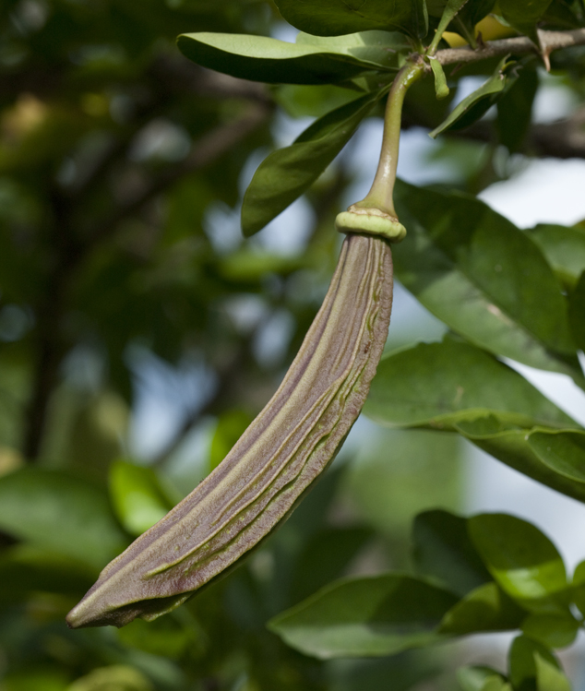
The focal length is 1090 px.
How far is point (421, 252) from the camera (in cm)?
39.9
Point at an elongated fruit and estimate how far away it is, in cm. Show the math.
Position in the image: (261, 453)
Endpoints: (123, 625), (391, 256)
Size in pixels = sqrt((391 - 123)**2 + (625 - 256)**2) = 456 px
Physical size ~ 13.1 cm
Distance = focal length * physical size / size in pixels = 1090 * 13.1 / 456 = 31.3 cm
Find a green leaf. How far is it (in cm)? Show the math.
Position in the image: (288, 57)
Endpoints: (179, 48), (393, 61)
Size in pixels = sqrt((393 - 179)**2 + (61 - 48)**2) = 214 px
Physical size ~ 6.7 cm
Distance = focal length * physical size / size in pixels = 1090 * 6.7 / 214 = 34.1 cm
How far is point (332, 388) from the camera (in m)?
0.318
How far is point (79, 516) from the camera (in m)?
0.498
